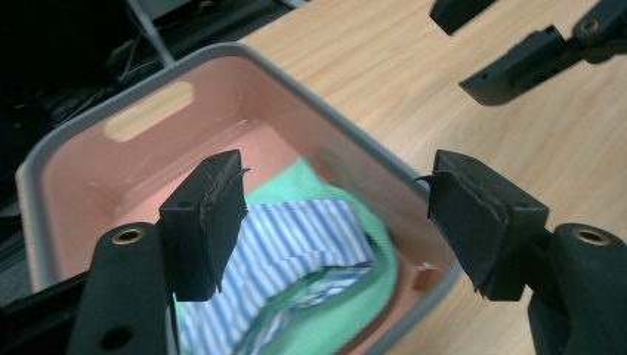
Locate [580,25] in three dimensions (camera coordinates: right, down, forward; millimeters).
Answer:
(103, -59, 123)

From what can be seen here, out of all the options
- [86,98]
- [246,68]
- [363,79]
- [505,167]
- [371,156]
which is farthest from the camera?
[86,98]

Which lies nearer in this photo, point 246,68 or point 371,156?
point 371,156

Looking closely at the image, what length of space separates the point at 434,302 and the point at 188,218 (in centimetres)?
10.9

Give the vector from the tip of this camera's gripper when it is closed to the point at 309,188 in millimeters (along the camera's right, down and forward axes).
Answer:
(-13, 6, 135)

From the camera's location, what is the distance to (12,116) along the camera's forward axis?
125.2cm

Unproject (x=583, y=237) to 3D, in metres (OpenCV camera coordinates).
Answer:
(0.055, 0.012, 0.065)

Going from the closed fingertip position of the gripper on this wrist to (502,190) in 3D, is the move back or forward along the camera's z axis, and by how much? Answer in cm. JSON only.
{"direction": "back", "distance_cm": 3.4}

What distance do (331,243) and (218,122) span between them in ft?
0.61

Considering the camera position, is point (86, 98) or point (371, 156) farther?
point (86, 98)

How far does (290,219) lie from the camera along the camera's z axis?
0.779 ft

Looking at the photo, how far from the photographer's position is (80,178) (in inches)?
10.65

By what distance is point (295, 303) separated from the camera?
20.6 cm

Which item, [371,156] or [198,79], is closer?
[371,156]

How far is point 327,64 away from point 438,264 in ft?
0.90

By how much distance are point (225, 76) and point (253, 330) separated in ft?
0.73

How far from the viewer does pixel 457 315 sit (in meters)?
0.21

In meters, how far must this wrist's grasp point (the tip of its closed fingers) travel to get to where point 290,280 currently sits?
0.11

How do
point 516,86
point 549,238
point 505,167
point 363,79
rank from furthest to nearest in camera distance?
point 363,79 → point 505,167 → point 516,86 → point 549,238

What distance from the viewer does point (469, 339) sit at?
0.20 metres

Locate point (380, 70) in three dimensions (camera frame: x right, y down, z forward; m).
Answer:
(0.076, -0.122, 0.364)

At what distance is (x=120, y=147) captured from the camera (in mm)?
284

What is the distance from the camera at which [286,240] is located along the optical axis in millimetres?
229

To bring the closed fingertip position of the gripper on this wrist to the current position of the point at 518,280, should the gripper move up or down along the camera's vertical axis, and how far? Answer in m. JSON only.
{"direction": "down", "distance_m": 0.022}

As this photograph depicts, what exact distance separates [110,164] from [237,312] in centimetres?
18.8

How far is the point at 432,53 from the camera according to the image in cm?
36.5

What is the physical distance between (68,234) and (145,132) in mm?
108
